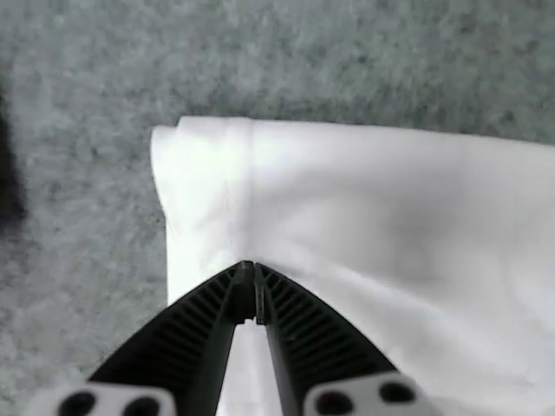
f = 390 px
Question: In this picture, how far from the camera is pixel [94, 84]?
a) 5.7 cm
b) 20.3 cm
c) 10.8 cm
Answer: c

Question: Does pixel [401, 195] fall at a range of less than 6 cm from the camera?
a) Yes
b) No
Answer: b

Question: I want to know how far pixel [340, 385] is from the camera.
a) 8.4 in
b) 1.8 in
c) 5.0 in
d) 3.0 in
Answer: d

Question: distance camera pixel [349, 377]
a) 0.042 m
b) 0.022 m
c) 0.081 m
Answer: c

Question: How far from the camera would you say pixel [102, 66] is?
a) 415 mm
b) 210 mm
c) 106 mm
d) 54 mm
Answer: c

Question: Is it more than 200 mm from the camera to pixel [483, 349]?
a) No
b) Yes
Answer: a

